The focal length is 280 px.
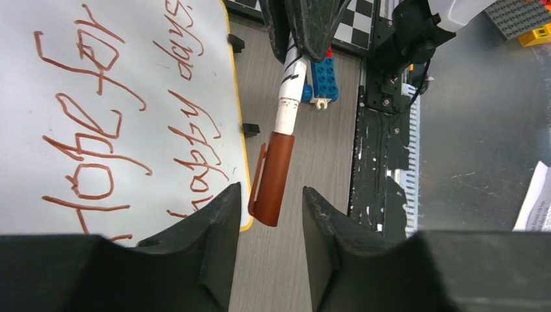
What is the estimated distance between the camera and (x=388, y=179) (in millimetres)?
482

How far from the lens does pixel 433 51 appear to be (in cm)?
41.5

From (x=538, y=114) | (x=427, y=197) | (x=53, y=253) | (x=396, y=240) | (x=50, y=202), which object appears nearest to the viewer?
(x=53, y=253)

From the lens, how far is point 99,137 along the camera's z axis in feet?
0.731

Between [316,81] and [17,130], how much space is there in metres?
0.365

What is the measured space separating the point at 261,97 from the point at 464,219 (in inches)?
16.77

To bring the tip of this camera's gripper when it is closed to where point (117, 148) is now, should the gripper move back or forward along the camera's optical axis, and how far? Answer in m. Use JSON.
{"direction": "forward", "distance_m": 0.085}

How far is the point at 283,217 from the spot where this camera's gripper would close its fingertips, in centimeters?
28.5

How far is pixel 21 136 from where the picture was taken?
17.8 centimetres

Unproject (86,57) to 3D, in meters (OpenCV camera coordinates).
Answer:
(-0.153, -0.081, 0.225)

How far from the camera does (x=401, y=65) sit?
0.478 m

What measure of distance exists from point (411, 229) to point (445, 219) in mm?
75

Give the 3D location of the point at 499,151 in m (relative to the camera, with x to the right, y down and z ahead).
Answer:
(0.458, -0.014, 0.565)

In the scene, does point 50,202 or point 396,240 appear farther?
point 396,240

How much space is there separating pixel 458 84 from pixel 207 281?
66.7cm

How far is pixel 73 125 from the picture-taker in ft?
0.677

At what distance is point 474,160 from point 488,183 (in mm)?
52

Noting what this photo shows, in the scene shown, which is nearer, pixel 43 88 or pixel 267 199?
pixel 267 199

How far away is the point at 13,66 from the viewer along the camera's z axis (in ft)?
0.596

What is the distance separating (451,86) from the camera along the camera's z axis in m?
0.570

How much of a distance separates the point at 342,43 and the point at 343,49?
1.1cm

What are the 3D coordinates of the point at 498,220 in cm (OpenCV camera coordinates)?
(42.3, 11.8, 52.6)

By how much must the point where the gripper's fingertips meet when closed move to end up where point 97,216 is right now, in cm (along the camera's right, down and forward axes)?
(-13.1, 2.6, 6.0)

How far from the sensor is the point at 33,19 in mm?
197

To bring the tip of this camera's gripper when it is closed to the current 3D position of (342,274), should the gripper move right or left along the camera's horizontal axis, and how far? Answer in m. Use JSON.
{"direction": "right", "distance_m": 0.017}

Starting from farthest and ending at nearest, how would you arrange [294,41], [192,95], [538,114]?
[538,114], [192,95], [294,41]

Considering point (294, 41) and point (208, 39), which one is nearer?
point (294, 41)
